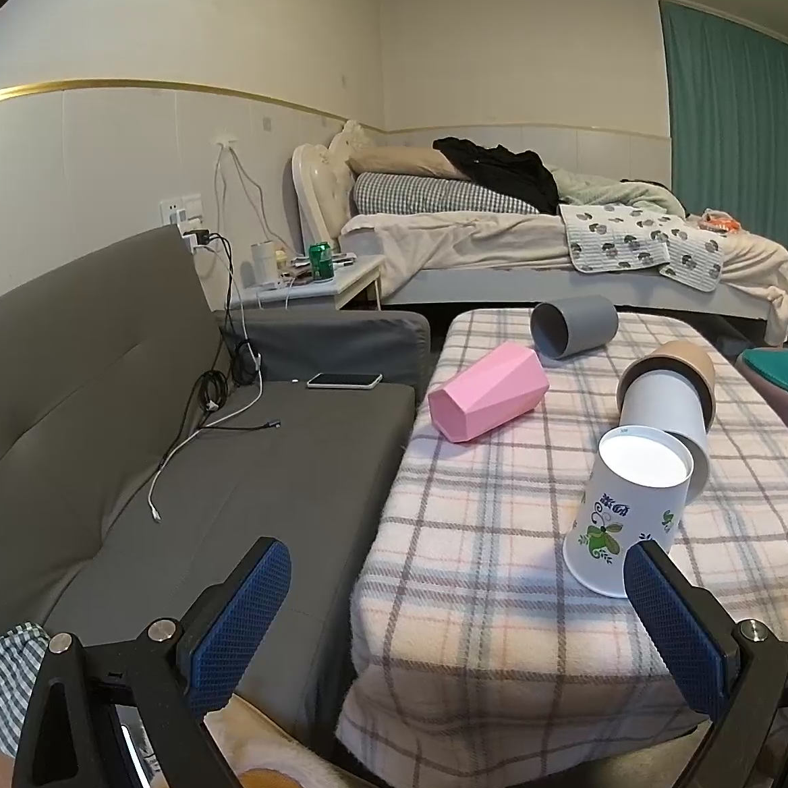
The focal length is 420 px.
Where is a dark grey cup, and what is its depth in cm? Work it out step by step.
Location: (573, 328)
Edge pixels: (570, 298), (579, 355)
Size in pixels = sqrt((579 - 570)^2 + (355 - 298)^2) = 58 px
Physical size ≈ 6.9 cm
Distance = focal length * physical size / size in pixels = 420 * 6.9 / 58 = 50.0 cm
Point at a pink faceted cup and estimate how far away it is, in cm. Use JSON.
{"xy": [488, 392], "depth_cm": 33.8}
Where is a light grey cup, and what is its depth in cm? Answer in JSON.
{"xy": [667, 416], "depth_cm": 25.3}
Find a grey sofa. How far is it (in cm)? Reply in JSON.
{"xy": [134, 436], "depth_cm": 61.1}
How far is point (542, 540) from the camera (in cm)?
26.1
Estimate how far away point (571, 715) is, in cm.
19.2
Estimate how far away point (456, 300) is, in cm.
154.8
